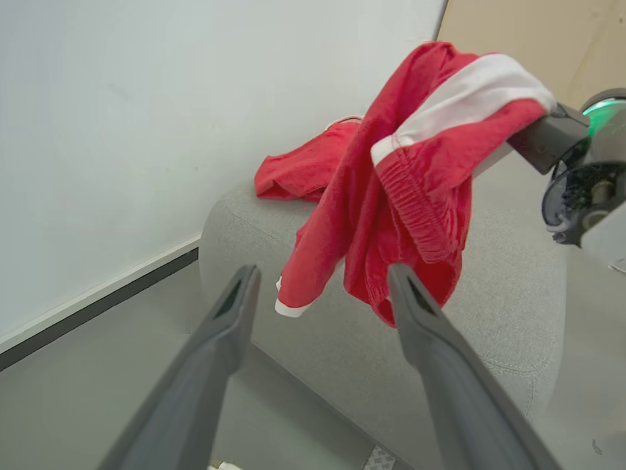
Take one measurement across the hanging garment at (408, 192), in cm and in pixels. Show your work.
Real span ≈ 7.9 cm
Edges: (343, 156), (468, 226)
Span in the image = √((468 - 343)² + (226 - 156)²) = 143 px
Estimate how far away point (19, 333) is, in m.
0.55
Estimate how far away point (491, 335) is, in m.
0.37
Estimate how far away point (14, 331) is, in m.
0.55
